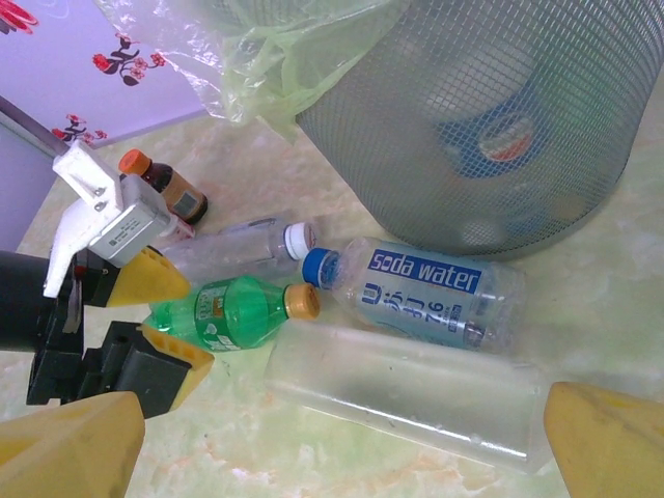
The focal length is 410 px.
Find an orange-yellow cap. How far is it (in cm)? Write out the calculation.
Pixel: (302, 302)
Opposite edges: (284, 301), (319, 301)
Size in the image = 319 − 284 = 35 px
Real size ≈ 2.7 cm
Distance from the camera = focal length × real size ÷ size in the image = 410 × 2.7 ÷ 35 = 31.6 cm
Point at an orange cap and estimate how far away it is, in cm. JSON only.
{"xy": [134, 162], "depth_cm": 40.9}
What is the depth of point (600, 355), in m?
0.247
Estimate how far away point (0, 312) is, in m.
0.211
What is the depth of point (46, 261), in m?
0.238
